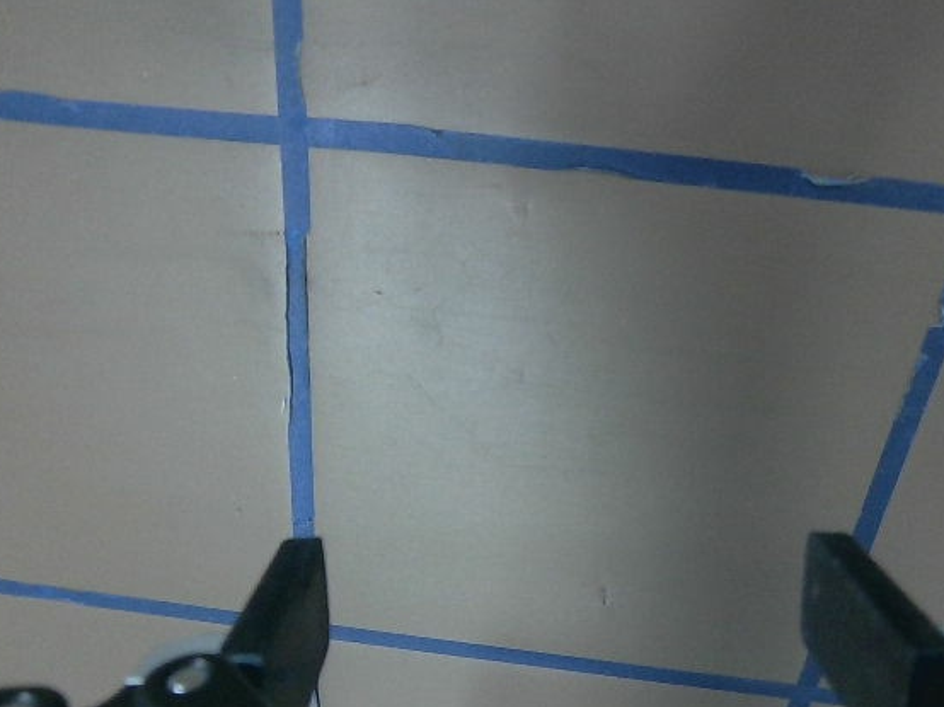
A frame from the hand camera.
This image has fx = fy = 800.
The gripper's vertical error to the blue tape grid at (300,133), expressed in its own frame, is 4 in up.
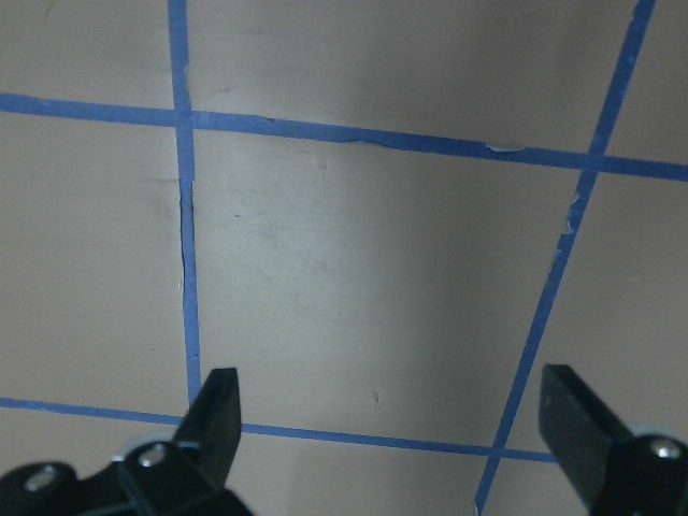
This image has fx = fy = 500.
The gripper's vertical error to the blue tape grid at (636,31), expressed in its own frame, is 5 in up.
